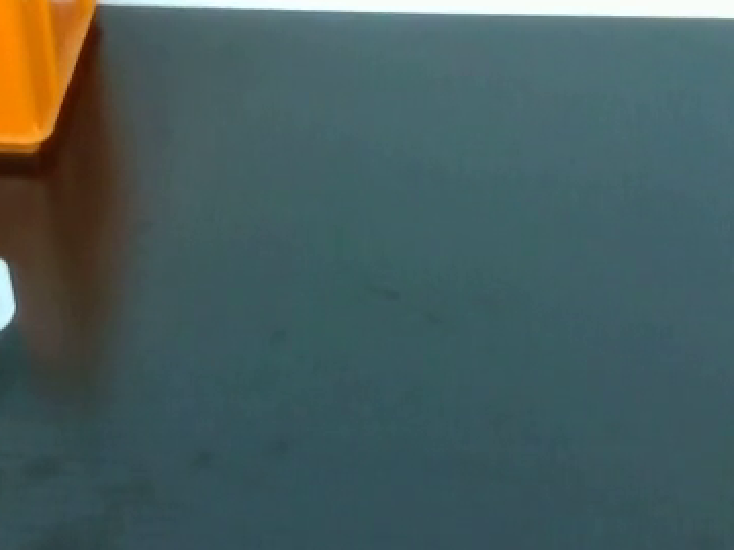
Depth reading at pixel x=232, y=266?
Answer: 46 cm
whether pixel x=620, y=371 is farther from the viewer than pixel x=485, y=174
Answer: No
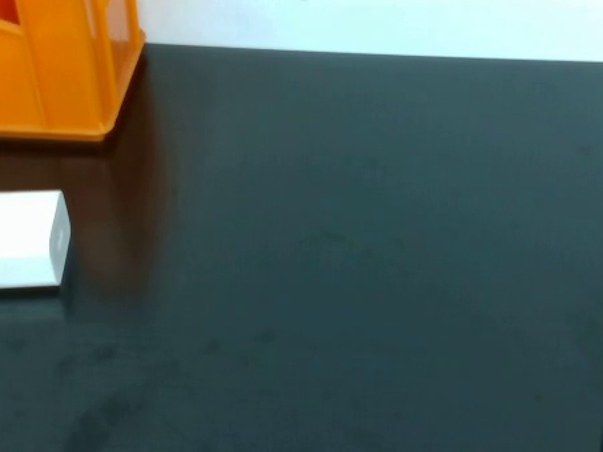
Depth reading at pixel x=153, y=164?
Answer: 50 cm
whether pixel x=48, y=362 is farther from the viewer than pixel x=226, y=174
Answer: No
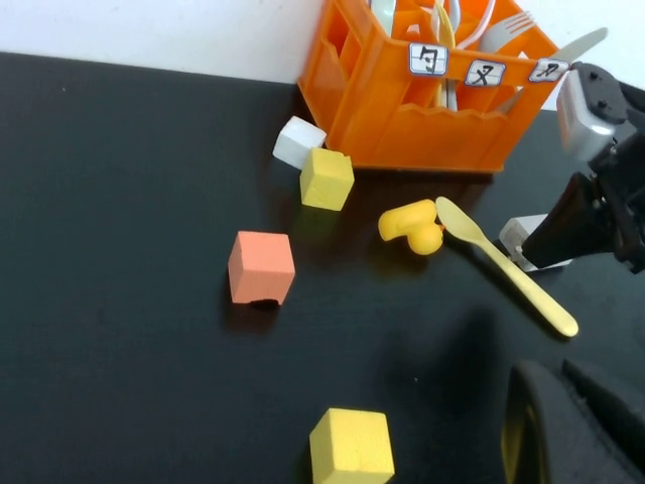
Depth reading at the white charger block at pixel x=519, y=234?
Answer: 55 cm
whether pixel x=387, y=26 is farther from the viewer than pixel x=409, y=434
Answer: Yes
